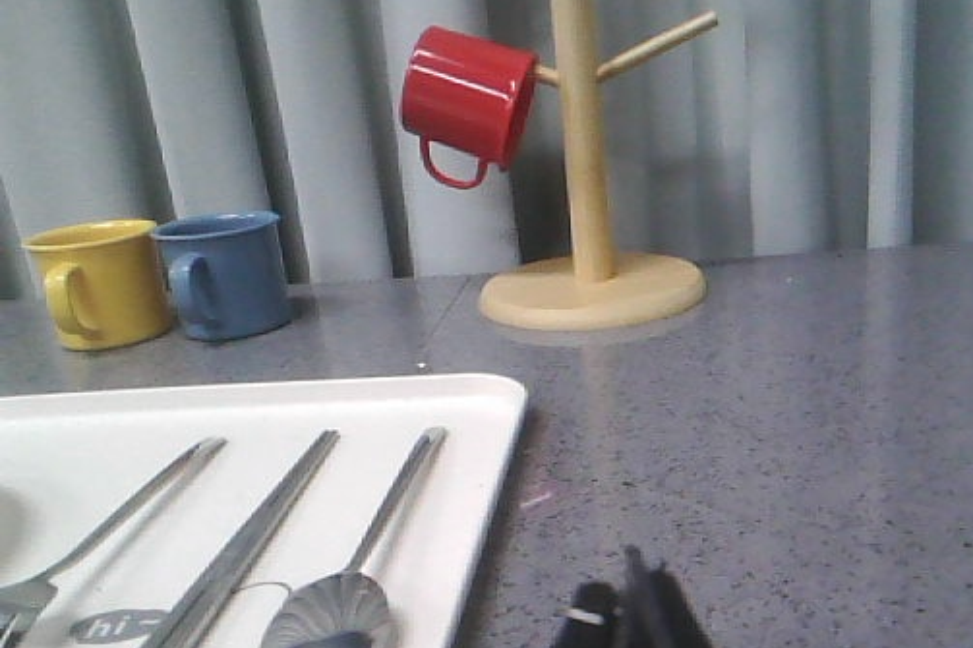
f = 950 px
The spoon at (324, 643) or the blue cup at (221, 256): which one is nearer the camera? The spoon.
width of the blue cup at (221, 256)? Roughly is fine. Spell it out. Seven centimetres.
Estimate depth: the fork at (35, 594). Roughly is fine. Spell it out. Thirty centimetres.
